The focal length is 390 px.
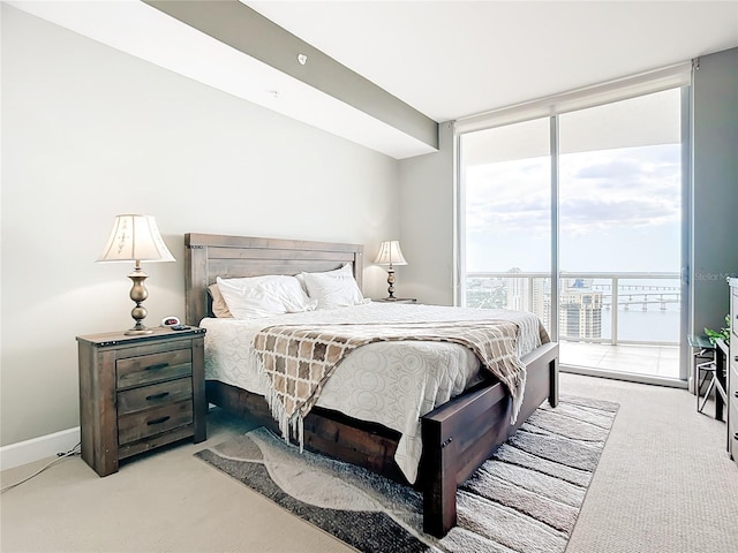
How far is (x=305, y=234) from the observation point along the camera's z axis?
13.0ft

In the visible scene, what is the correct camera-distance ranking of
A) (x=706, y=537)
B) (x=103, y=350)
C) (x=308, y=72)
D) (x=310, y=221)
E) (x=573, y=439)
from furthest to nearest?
(x=310, y=221) → (x=308, y=72) → (x=573, y=439) → (x=103, y=350) → (x=706, y=537)

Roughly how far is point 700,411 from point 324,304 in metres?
2.97

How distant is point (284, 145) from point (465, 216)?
245cm

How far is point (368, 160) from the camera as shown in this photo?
15.8ft

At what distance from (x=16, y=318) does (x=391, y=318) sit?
2.17 meters

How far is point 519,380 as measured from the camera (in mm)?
2152

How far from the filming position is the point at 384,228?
16.6 ft

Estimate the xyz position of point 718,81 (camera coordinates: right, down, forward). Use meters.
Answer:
(2.93, -1.64, 3.30)

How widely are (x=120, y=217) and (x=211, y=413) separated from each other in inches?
60.6

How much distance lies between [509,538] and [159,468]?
1.77 meters

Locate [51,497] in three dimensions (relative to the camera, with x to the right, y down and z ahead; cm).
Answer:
(-149, 104, 185)

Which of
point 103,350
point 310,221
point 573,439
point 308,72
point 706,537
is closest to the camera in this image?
point 706,537

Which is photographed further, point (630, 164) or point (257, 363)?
point (630, 164)

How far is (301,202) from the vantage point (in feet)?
12.9

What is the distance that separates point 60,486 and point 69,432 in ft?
1.64

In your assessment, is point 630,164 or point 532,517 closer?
point 532,517

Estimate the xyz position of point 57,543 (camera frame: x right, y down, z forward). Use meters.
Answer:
(-1.21, 1.04, 1.53)

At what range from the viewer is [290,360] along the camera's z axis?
2.09 m

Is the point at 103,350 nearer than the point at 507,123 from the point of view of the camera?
Yes

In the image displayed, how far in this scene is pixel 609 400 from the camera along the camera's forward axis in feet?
10.4

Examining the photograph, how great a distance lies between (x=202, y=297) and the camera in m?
2.97

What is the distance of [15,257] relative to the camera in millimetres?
2162
